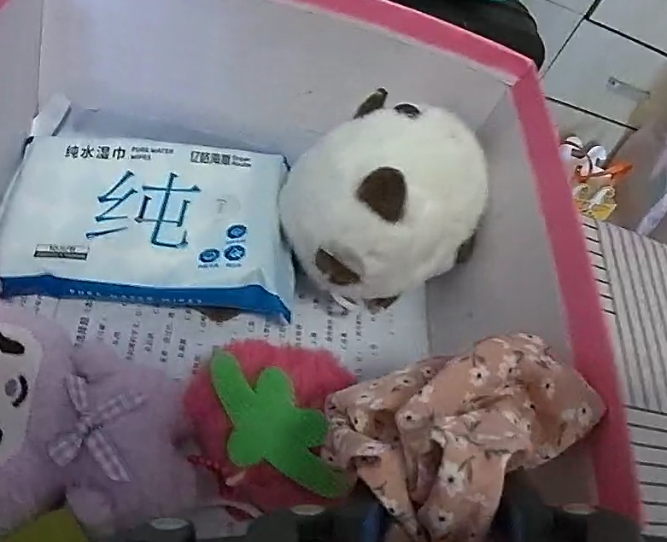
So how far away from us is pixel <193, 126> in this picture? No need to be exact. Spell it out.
Twenty-seven centimetres
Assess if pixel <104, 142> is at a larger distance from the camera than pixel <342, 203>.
Yes
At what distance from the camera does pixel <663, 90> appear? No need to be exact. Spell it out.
One hundred nine centimetres
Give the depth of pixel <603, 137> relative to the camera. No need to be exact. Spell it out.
One hundred twenty centimetres
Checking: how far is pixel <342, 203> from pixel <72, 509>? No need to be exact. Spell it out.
Thirteen centimetres
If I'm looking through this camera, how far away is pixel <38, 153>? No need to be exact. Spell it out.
Twenty-five centimetres
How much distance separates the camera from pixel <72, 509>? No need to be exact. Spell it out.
Seventeen centimetres
